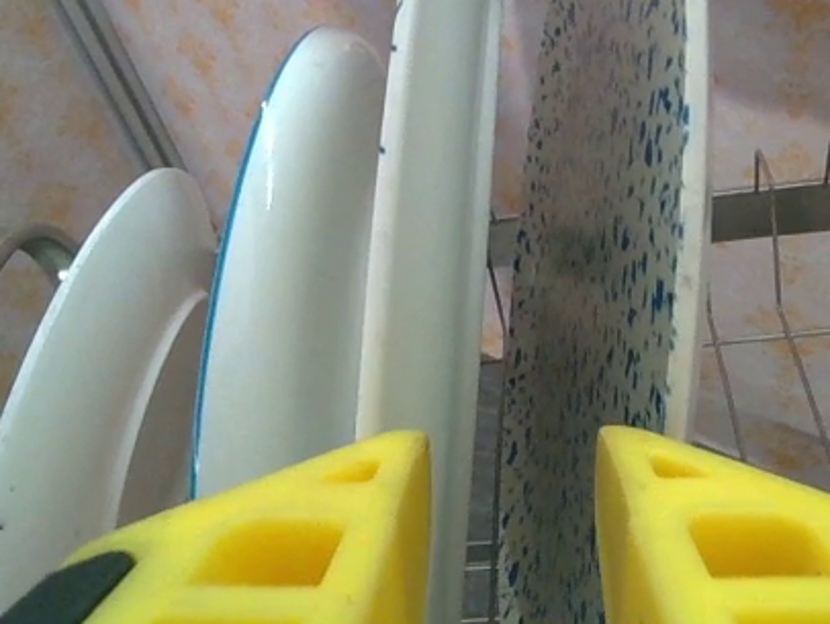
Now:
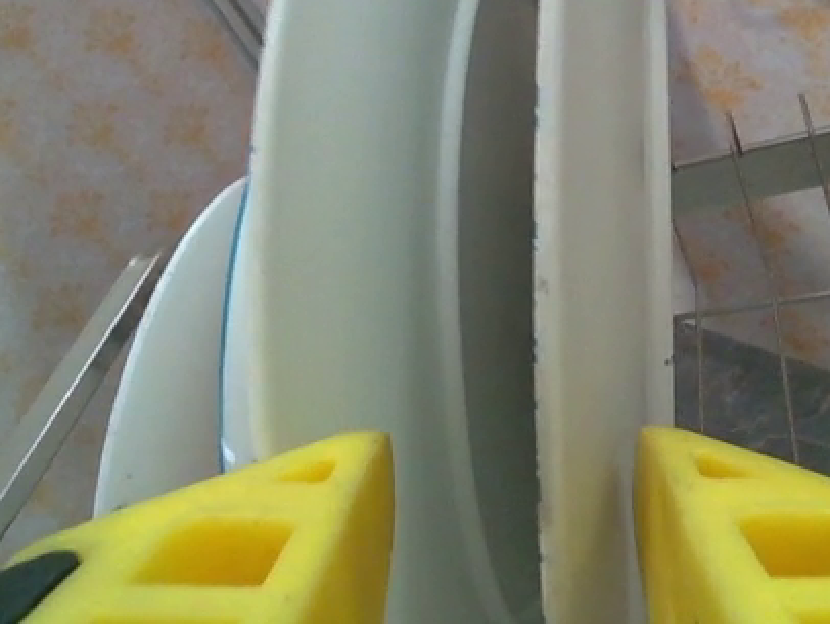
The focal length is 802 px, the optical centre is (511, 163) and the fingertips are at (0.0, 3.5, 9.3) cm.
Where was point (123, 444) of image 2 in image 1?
[13, 452]
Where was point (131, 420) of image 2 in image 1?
[25, 424]
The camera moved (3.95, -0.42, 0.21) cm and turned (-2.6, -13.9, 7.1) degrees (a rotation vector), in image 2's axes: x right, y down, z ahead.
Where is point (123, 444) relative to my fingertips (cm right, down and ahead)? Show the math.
Same point in image 1: (13, 452)
Lens distortion: small
Corrected for the turn = (13, 452) rotated by (2.6, 13.9, -7.1) degrees = (287, 425)
Parallax in x = 287 − 123 = 164 px
Pixels from centre = 287 − 511 = -224 px
Depth = (focal length × move right − pixels from centre × move ahead) / parallax = (802 × 3.95 − (-224) × 0.21) / 164 = (3167.9 − (-47.04)) / 164 = 3214.94 / 164 = 19.6 cm
Right of the camera ≈ -9.6 cm
Down from the camera ≈ 7.0 cm
Offset = (right, down, depth) − fingertips = (-9.6, 7.0, 19.6) − (0.0, 3.5, 9.3) = (-9.6, 3.5, 10.3) cm
Between the fingers? no
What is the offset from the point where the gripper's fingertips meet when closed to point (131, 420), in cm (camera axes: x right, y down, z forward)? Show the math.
Same point in image 1: (25, 424)
Lens distortion: small
Corrected for the turn = (25, 424) rotated by (2.6, 13.9, -7.1) degrees = (294, 401)
Parallax in x = 294 − 131 = 163 px
Pixels from centre = 294 − 511 = -217 px
Depth = (focal length × move right − pixels from centre × move ahead) / parallax = (802 × 3.95 − (-217) × 0.21) / 163 = (3167.9 − (-45.57)) / 163 = 3213.47 / 163 = 19.7 cm
Right of the camera = (x − centre x) × depth / focal length = (131 − 511) × 19.7 / 802 = -9.3 cm
Down from the camera = (y − centre y) × depth / focal length = (420 − 163) × 19.7 / 802 = 6.3 cm
Offset = (right, down, depth) − fingertips = (-9.3, 6.3, 19.7) − (0.0, 3.5, 9.3) = (-9.3, 2.8, 10.4) cm
Between the fingers? no
